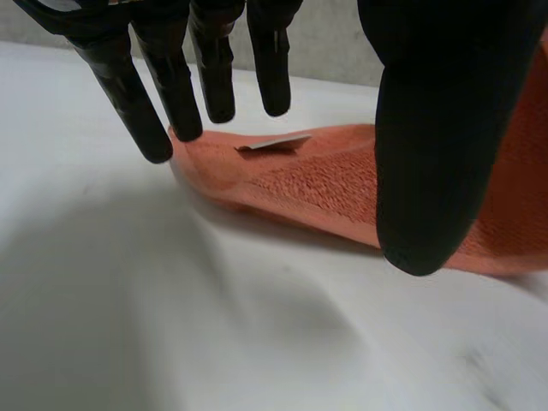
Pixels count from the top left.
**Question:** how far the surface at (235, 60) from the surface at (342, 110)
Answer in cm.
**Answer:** 24.1

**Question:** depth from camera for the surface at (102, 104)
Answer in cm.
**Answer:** 43.7

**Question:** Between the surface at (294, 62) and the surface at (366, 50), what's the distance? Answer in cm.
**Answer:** 19.6

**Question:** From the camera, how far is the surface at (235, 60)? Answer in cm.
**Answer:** 68.6

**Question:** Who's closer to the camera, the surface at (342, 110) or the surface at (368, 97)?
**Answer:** surface at (342, 110)

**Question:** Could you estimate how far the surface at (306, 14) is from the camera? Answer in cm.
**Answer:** 69.9

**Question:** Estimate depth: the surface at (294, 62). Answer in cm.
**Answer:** 74.5

